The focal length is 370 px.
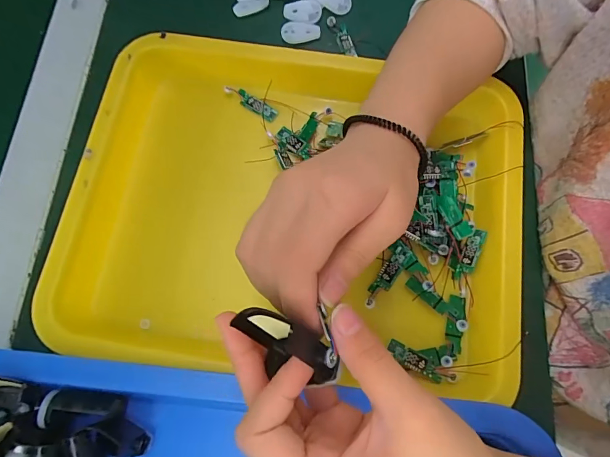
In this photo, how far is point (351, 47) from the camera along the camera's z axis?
345 millimetres

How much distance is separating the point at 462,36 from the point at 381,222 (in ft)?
0.557

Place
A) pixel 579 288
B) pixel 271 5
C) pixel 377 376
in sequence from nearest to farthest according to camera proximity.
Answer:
pixel 377 376, pixel 579 288, pixel 271 5

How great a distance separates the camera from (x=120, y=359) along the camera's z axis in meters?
0.242

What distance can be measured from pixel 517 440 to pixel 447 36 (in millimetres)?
263

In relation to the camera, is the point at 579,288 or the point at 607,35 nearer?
the point at 607,35

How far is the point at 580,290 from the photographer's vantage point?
264 millimetres

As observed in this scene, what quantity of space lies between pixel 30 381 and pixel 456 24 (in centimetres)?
36.5

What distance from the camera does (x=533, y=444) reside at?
0.226m

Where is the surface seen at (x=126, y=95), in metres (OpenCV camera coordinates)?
(-0.146, -0.109, 0.306)

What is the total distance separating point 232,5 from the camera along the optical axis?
1.182 feet

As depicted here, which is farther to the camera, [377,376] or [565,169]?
[565,169]

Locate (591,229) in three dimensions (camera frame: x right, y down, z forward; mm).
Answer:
(184, 1, 240)

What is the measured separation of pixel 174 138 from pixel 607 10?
297 millimetres

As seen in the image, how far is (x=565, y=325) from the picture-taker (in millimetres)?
297

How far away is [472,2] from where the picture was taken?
0.835 ft

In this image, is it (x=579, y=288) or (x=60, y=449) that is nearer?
(x=60, y=449)

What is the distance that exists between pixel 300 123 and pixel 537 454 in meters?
0.288

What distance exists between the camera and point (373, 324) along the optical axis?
283 mm

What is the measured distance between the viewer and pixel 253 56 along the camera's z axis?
314 millimetres

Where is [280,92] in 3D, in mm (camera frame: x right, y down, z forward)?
(-22, -121, 332)

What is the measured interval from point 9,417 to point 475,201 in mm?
355

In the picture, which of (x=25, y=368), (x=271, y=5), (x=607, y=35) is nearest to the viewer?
(x=607, y=35)
